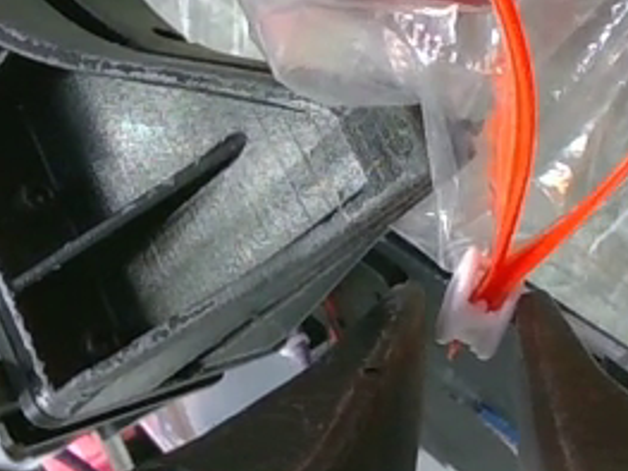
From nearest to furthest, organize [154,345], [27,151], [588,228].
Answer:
[154,345]
[27,151]
[588,228]

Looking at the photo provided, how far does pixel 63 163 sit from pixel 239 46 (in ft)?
0.936

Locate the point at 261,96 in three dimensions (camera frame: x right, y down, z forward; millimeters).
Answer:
(-8, -22, 154)

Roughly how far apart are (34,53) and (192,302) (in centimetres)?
5.1

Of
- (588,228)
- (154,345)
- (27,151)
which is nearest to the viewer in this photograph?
(154,345)

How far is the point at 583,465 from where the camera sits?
7.7cm

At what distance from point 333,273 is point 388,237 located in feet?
0.801

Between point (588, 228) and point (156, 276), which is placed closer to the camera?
point (156, 276)

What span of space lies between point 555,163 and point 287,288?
50mm

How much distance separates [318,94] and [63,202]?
65 millimetres

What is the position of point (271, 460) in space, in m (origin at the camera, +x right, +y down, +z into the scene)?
(-0.003, 0.019, 0.083)

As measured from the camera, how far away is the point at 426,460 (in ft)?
1.602

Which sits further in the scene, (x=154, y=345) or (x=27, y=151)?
(x=27, y=151)

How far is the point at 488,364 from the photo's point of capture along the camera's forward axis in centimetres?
38.5

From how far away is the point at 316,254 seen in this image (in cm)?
15.0

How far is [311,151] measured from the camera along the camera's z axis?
148 mm

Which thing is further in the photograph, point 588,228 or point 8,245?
point 588,228

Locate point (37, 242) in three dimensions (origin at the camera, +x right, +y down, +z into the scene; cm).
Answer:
(-4.8, 0.1, 18.0)

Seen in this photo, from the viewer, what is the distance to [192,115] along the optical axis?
0.163m

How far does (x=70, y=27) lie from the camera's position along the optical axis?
7.31 inches

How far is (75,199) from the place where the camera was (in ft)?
0.603

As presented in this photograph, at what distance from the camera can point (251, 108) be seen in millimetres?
155

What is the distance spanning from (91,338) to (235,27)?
304 millimetres
